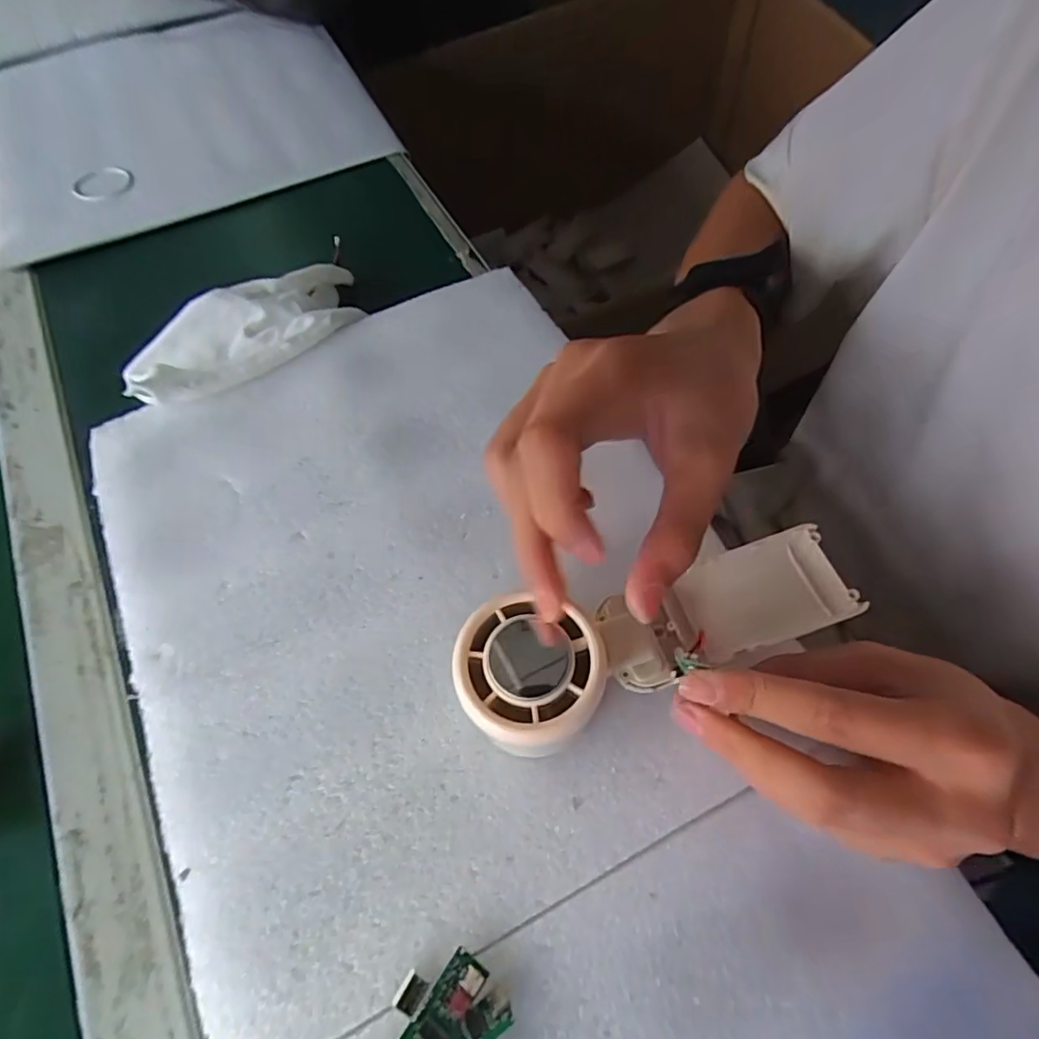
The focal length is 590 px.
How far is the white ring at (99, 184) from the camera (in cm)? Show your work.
Opposite edges: (72, 192), (134, 176)
True span ≈ 5.2 cm
Apparent span = sqrt((134 - 72)^2 + (192 - 176)^2) = 64 px
Distance from the camera = focal length * true span / apparent span = 590 * 5.2 / 64 = 47.9 cm
